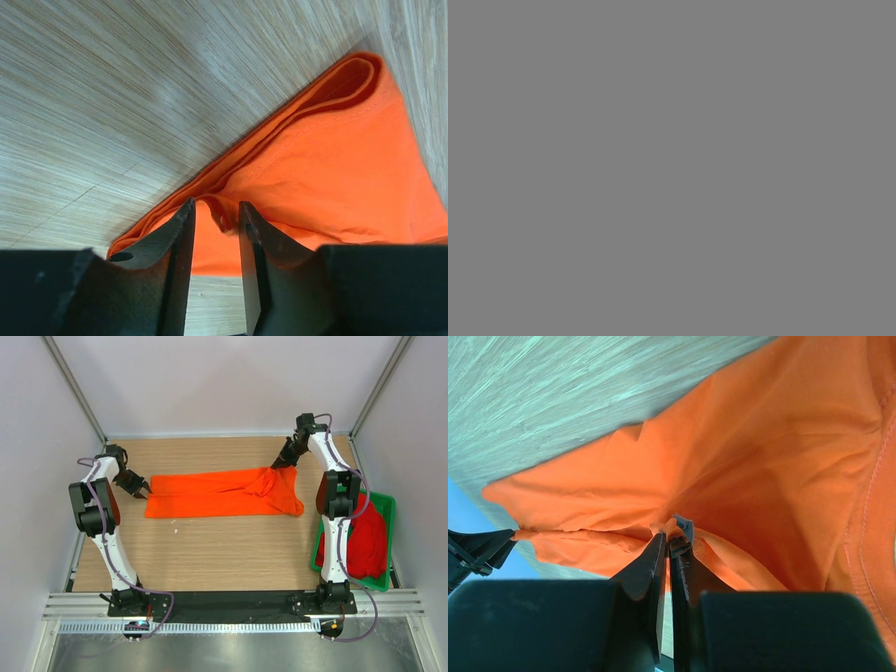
Is the gripper currently to the right of the orange shirt located at column 784, row 462, so that it must move left?
Answer:
no
find the forward offset of the orange shirt located at column 784, row 462 from the fingertips along the gripper's axis
No need to be exact.
Answer:
45 mm
